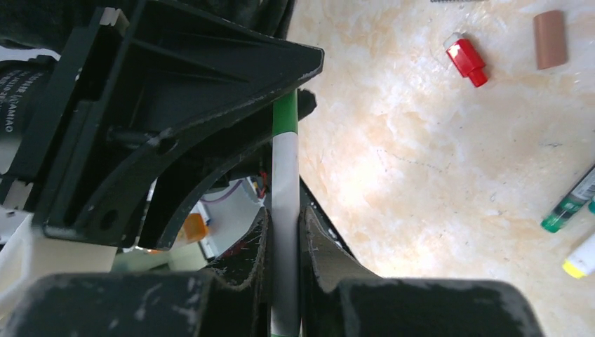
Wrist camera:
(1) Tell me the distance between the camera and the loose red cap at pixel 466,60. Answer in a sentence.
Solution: Measured from the camera, the loose red cap at pixel 466,60 is 8.1 in away.
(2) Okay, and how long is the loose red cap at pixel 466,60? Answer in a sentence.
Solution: Taking its longest dimension, the loose red cap at pixel 466,60 measures about 1.6 in.
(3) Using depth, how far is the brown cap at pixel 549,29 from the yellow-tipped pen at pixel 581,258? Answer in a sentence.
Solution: The straight-line distance between the brown cap at pixel 549,29 and the yellow-tipped pen at pixel 581,258 is 5.3 in.
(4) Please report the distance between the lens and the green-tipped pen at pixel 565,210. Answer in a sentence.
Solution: From the lens, the green-tipped pen at pixel 565,210 is about 7.1 in away.
